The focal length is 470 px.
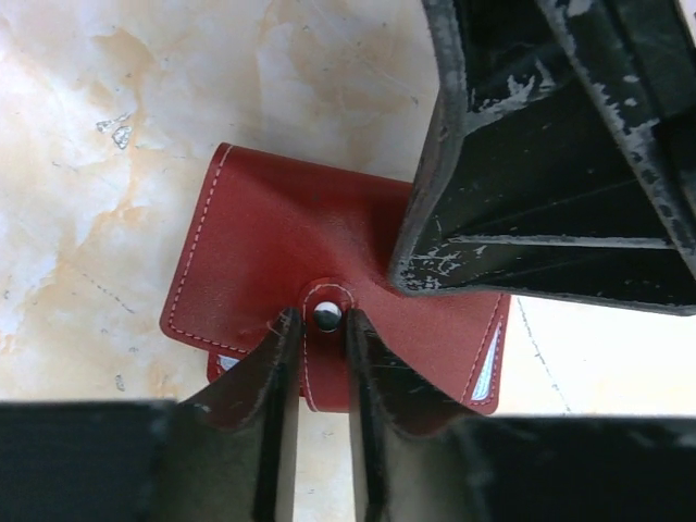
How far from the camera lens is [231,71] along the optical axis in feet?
0.513

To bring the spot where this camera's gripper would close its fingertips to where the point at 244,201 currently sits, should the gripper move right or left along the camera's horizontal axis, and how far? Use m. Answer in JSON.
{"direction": "left", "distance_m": 0.025}

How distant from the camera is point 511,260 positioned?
12.0cm

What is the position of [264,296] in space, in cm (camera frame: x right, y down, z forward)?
(-2.7, 1.1, 14.9)

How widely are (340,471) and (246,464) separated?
0.386ft

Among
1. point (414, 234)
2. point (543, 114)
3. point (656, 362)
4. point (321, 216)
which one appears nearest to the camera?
point (543, 114)

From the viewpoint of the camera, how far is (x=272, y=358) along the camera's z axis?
0.104 m

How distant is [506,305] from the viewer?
158 millimetres

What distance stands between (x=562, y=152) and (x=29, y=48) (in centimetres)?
16.6

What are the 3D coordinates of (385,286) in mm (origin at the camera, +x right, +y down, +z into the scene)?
(12, 8, 152)

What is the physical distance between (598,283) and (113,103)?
154 mm

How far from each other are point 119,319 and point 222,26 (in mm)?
106

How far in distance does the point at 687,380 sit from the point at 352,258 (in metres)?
0.140

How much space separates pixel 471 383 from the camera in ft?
0.519

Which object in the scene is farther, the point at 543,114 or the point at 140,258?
the point at 140,258

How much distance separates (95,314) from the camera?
0.159 metres

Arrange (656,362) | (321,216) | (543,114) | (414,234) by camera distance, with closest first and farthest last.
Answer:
(543,114) < (414,234) < (321,216) < (656,362)

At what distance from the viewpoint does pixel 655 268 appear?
98mm

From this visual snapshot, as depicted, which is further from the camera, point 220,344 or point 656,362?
point 656,362

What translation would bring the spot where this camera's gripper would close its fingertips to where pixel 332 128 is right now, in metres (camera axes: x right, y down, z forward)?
(0.002, -0.065, 0.013)

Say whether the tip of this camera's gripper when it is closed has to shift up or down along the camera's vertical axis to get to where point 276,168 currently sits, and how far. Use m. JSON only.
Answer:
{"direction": "up", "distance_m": 0.048}

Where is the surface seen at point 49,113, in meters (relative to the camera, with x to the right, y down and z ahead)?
(-0.101, -0.050, 0.152)

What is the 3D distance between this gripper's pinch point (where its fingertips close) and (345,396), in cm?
2.6

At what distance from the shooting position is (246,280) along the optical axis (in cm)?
14.8

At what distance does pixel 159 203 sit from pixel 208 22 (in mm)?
63

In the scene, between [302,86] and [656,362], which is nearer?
[302,86]

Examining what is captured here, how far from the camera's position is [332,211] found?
0.147 metres
